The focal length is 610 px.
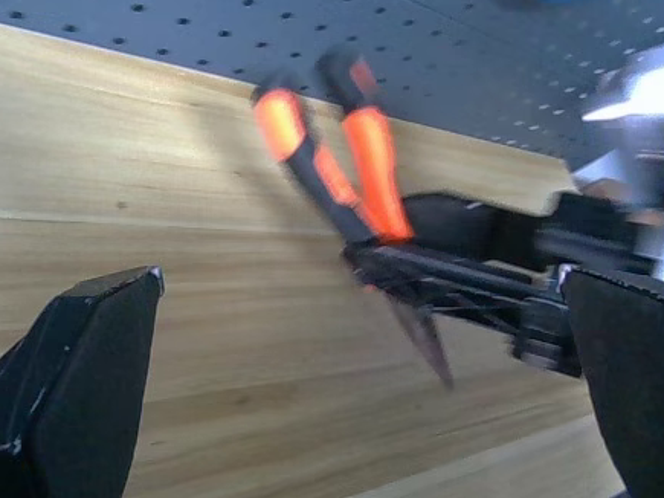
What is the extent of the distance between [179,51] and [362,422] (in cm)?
21.3

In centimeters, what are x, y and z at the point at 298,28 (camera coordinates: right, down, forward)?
(-1.8, -11.9, 32.2)

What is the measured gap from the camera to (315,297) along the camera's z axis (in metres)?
0.31

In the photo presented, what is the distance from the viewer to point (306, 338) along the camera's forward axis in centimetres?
29.8

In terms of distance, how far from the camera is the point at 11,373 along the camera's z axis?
68 millimetres

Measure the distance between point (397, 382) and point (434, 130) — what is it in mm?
223

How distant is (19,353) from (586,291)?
87 millimetres

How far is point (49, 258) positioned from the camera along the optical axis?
235 millimetres

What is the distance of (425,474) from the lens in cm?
31.1

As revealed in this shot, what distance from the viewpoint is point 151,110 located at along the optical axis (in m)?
0.30

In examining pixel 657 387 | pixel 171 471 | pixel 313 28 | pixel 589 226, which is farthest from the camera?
pixel 313 28

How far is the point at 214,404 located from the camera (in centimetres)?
25.4

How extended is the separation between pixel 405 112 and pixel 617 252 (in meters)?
0.27

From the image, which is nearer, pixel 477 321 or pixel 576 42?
pixel 477 321

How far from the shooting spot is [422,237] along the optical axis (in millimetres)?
260

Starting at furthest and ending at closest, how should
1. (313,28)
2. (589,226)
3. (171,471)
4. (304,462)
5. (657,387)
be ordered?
(313,28) → (304,462) → (171,471) → (589,226) → (657,387)

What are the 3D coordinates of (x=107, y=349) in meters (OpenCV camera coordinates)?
(-0.030, 0.013, 0.080)

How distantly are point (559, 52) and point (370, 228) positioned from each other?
25.8 centimetres

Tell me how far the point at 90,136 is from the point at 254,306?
0.355ft

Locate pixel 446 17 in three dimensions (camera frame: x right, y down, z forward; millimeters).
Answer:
(66, -134, 347)

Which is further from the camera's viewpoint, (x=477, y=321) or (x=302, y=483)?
(x=302, y=483)

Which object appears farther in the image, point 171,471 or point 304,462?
point 304,462

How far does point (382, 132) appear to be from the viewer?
251 mm
